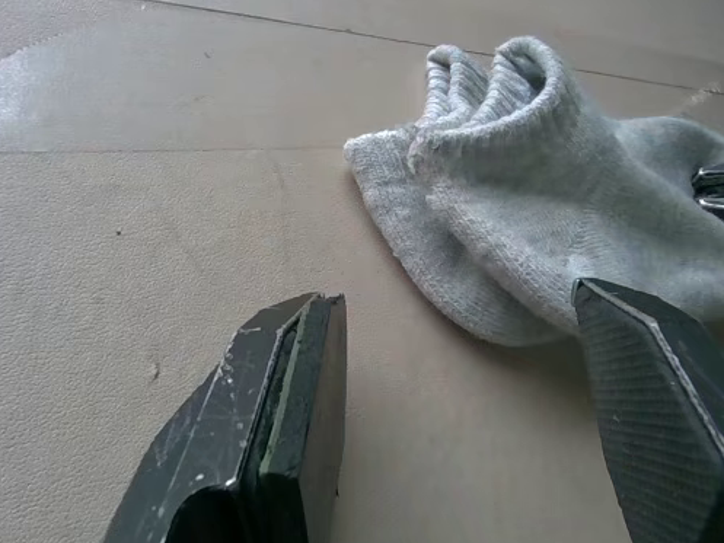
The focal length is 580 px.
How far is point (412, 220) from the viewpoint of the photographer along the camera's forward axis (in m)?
0.135

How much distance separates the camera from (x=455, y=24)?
19.7cm

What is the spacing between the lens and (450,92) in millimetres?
166

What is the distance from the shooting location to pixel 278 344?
74 millimetres

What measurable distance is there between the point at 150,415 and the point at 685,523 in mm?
81

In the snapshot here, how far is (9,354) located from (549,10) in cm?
23.0

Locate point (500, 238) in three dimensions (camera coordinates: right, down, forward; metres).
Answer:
(0.030, -0.007, 0.123)

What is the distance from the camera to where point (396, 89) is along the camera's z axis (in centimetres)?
16.6

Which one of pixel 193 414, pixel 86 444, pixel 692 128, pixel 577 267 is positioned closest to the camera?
pixel 193 414

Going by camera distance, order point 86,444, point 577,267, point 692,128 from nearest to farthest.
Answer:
point 86,444, point 577,267, point 692,128

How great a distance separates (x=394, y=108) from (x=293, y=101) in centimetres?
3.0

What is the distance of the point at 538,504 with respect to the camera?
0.122 meters

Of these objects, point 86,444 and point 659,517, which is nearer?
point 659,517

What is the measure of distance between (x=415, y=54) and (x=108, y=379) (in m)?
0.132

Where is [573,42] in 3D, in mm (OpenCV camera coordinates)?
(87, -94, 231)

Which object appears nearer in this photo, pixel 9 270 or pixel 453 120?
pixel 9 270

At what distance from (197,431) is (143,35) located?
0.360ft

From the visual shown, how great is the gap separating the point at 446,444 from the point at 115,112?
9.9 cm

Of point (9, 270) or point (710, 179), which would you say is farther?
point (710, 179)

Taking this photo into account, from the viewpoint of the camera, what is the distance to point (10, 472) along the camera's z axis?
88 mm

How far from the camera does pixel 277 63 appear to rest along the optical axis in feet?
0.498

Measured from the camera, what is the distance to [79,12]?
0.134 metres

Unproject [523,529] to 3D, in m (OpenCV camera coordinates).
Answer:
(0.034, 0.054, 0.118)
